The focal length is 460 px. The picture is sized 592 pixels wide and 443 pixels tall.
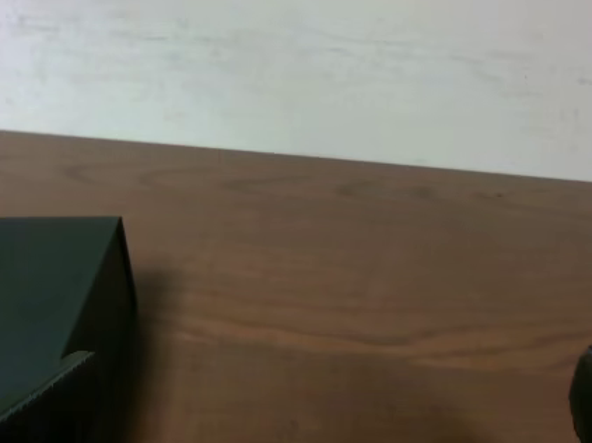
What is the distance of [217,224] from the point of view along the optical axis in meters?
0.465

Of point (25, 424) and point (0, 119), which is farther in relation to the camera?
point (0, 119)

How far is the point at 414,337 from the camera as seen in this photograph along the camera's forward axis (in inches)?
13.29

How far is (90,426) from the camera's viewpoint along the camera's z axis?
0.284 feet

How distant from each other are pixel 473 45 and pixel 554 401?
40.6 cm

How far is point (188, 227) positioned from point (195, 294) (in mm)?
104

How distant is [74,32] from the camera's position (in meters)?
0.573

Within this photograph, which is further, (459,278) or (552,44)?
(552,44)

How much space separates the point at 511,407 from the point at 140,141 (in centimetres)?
54.8

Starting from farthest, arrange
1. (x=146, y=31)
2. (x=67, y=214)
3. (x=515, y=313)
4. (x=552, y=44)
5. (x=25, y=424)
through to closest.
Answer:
1. (x=146, y=31)
2. (x=552, y=44)
3. (x=67, y=214)
4. (x=515, y=313)
5. (x=25, y=424)

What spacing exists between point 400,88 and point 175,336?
40.2 centimetres

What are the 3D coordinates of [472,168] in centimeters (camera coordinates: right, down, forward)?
(23.8, -7.2, 60.2)

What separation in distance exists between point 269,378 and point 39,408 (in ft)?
0.785

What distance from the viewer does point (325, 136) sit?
60.2cm

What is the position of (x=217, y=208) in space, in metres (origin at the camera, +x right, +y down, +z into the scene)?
(-0.083, -0.013, 0.490)

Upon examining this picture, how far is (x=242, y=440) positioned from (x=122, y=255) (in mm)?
147

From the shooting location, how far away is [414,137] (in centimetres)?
58.9

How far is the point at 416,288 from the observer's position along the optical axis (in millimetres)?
387

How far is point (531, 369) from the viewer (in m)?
0.314

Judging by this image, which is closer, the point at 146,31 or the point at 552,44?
the point at 552,44

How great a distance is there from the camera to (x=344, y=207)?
505 millimetres

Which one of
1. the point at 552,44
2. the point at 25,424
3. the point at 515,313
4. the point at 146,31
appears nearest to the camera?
the point at 25,424

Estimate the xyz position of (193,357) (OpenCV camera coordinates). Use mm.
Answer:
(-70, 93, 315)
